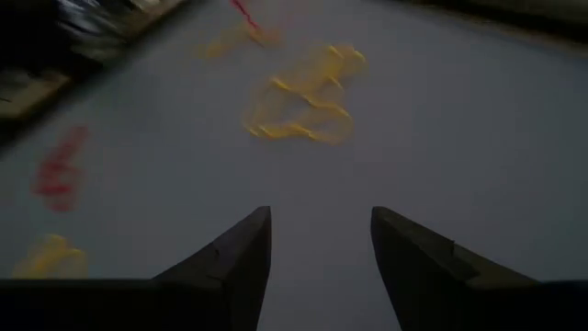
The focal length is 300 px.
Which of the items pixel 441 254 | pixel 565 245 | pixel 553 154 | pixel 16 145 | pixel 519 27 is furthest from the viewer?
pixel 16 145

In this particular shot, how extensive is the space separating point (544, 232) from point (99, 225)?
0.352 meters

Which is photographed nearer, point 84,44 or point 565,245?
point 565,245

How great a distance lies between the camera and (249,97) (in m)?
0.319

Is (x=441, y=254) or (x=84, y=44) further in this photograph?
(x=84, y=44)

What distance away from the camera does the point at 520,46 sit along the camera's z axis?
0.749 ft

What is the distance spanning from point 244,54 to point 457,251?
0.359 m

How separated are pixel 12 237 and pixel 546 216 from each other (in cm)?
49.0

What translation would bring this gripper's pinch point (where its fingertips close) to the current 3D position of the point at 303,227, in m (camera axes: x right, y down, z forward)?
(-0.005, 0.023, 0.101)

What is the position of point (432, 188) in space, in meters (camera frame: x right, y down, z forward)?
(0.087, 0.014, 0.191)

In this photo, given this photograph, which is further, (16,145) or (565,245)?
(16,145)

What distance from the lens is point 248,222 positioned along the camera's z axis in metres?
0.090

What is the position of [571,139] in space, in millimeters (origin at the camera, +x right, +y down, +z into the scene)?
(164, -17, 177)

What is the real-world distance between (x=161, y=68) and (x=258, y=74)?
0.630 ft

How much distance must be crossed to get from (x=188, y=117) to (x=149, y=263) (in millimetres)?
168

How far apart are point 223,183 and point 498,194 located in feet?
0.664

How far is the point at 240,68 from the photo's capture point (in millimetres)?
360

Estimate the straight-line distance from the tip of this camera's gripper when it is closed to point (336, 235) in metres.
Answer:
0.094

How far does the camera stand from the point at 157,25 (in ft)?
1.796

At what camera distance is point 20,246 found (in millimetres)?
319

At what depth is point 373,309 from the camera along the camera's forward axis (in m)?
0.165

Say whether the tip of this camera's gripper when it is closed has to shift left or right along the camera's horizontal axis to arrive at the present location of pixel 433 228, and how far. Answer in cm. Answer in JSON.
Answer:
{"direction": "right", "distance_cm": 7.1}

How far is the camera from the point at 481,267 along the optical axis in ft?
0.210

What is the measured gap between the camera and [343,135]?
24.3cm

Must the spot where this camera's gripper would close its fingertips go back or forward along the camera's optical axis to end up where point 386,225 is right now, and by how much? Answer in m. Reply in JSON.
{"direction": "back", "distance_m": 0.017}

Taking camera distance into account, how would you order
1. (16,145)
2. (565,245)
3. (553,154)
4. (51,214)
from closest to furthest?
(565,245) < (553,154) < (51,214) < (16,145)

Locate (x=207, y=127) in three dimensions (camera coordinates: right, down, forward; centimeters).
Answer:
(-9.4, -4.3, 31.6)
